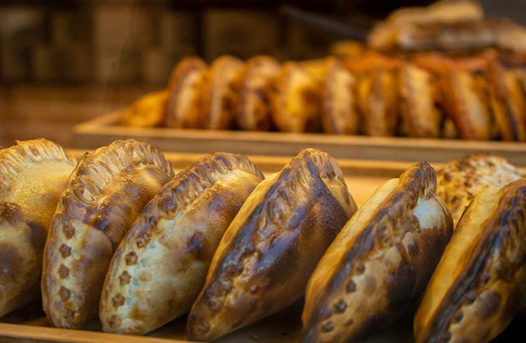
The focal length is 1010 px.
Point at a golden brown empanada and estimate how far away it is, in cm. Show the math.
Pixel: (96, 225)
Endpoints: (49, 320), (135, 141)
Span in the image = √((135 - 49)² + (320 - 141)²) = 199 px
Real span ≈ 12.5 cm
Depth = focal length · real span / span in the image = 1010 · 12.5 / 199 = 63.4 cm
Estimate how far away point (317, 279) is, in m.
0.593
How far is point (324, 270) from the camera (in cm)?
59.5
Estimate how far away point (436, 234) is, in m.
0.624
